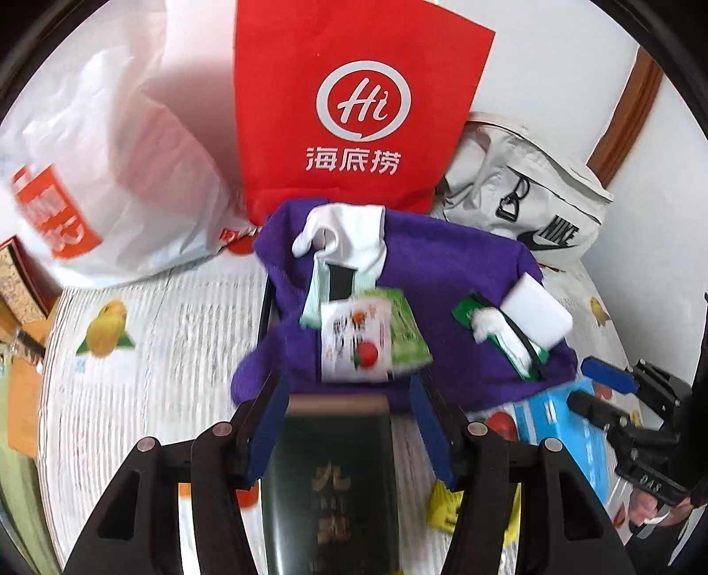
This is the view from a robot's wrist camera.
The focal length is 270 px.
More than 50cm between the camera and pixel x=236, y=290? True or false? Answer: False
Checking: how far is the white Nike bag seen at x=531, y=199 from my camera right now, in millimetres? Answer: Close to 274mm.
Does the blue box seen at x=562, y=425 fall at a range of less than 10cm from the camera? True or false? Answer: False
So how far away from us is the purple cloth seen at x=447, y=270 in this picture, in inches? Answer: 12.2in from the camera.
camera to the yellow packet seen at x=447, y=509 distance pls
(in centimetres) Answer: About 15.3cm from the camera.
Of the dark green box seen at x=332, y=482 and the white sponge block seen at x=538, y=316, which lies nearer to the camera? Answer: Going with the dark green box.
